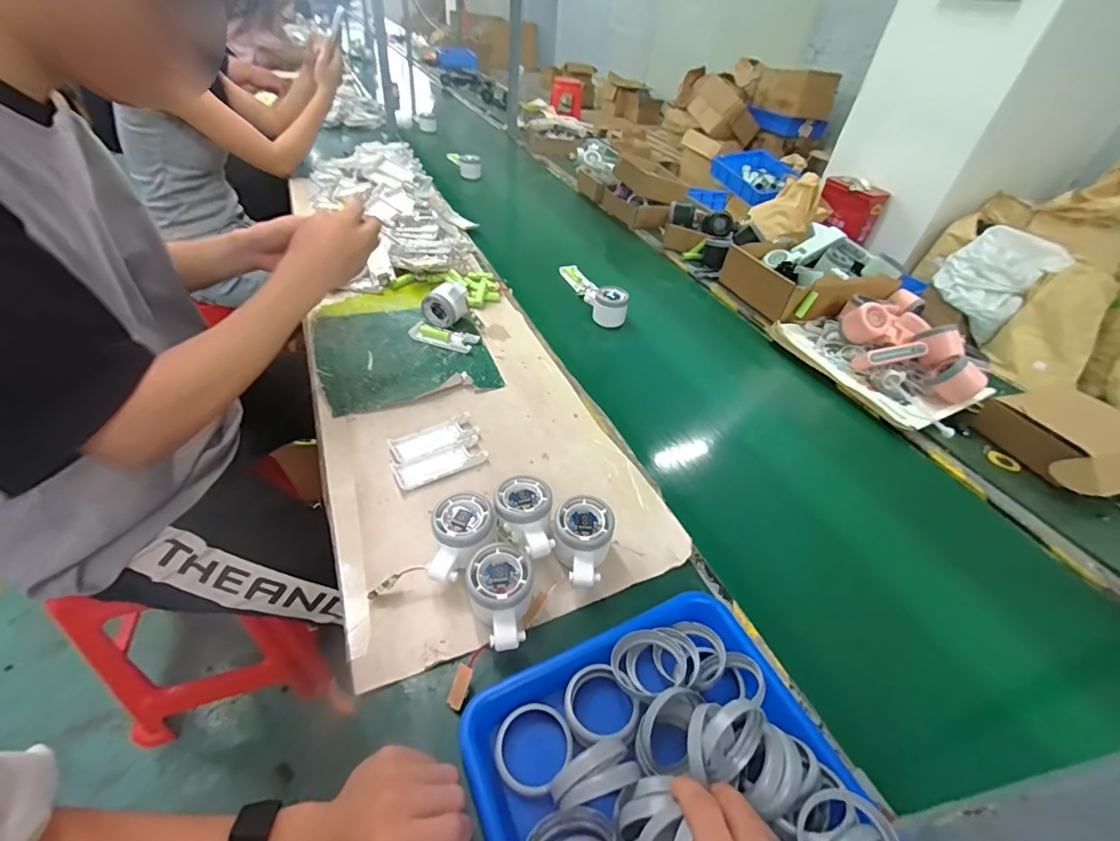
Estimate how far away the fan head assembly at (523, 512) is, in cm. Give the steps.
Edges: (531, 476), (531, 558)
Physical size ~ 8.2 cm
Size in pixels = 558 - 476 = 82 px
Focal length ~ 480 px
Depth = focal length * physical size / size in pixels = 480 * 8.2 / 82 = 48.0 cm
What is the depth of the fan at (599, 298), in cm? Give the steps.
Edges: (559, 273), (628, 307)
Physical size ~ 14.3 cm
Size in pixels = sqrt((628 - 559)**2 + (307 - 273)**2) = 77 px
Depth = focal length * physical size / size in pixels = 480 * 14.3 / 77 = 89.1 cm
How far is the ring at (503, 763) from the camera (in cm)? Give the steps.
Edges: (534, 702), (534, 798)
Physical size ~ 7.2 cm
Size in pixels = 798 - 702 = 96 px
Depth = focal length * physical size / size in pixels = 480 * 7.2 / 96 = 36.0 cm
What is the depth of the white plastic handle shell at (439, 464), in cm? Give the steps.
Edges: (395, 480), (486, 451)
Physical size ~ 11.1 cm
Size in pixels = sqrt((486 - 395)**2 + (480 - 451)**2) = 96 px
Depth = focal length * physical size / size in pixels = 480 * 11.1 / 96 = 55.5 cm
